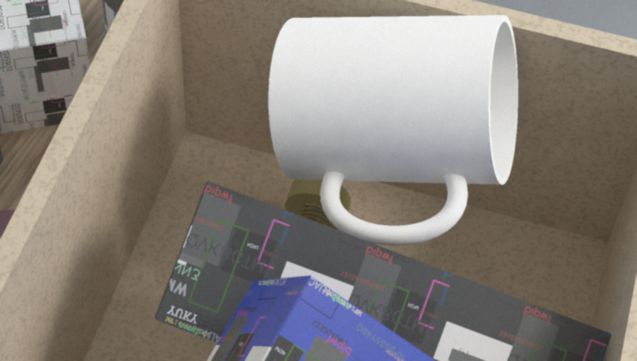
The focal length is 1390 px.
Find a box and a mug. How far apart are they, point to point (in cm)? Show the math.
Box: at (364, 277), depth ≈ 67.6 cm
Mug: at (395, 109), depth ≈ 68.8 cm
Difference across the image ≈ 8.3 cm
Depth difference = 68.8 - 67.6 = 1.2 cm
Total distance = √(difference across the image² + depth difference²) = √(8.3² + 1.2²) = 8.4 cm
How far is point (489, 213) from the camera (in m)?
0.874
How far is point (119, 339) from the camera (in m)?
0.810
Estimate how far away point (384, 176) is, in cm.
71.8
